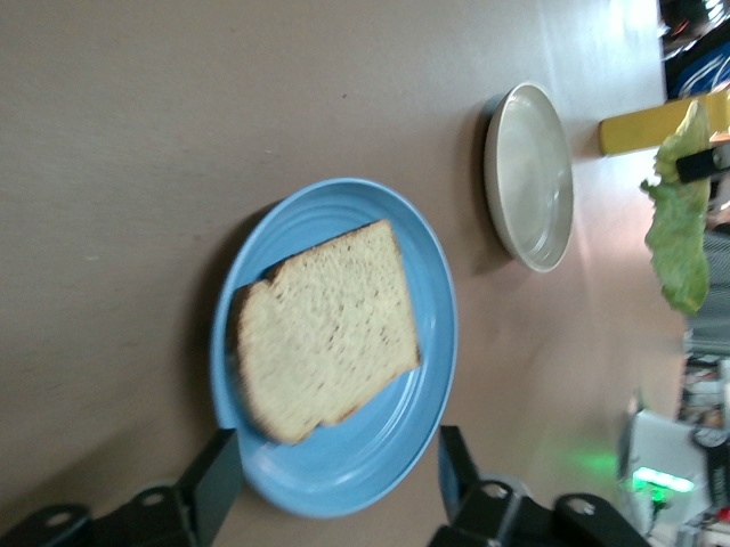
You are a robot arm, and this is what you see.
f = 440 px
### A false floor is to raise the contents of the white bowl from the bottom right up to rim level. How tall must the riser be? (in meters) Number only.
0.020

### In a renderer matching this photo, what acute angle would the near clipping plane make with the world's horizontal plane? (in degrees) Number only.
46

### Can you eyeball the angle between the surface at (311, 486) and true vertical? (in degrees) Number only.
60

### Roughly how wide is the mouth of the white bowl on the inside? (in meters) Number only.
0.201

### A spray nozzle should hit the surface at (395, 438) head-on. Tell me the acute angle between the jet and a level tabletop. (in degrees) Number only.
54

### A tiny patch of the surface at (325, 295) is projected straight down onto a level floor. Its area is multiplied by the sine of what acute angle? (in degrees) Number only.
89

